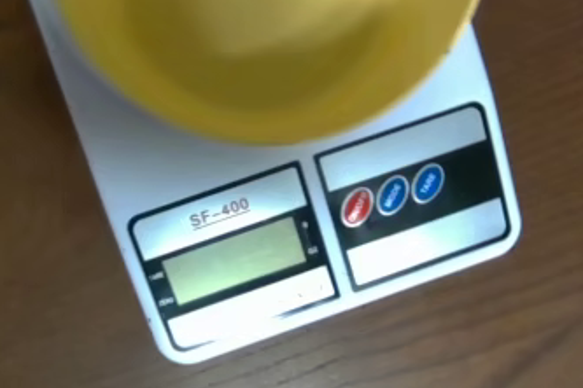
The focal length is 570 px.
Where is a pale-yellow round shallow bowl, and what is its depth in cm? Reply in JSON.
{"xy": [265, 39], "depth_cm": 19.1}
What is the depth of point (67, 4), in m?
0.144
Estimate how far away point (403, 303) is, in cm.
24.0
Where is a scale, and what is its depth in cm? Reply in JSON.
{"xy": [273, 236], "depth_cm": 21.6}
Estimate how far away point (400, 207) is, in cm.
21.9
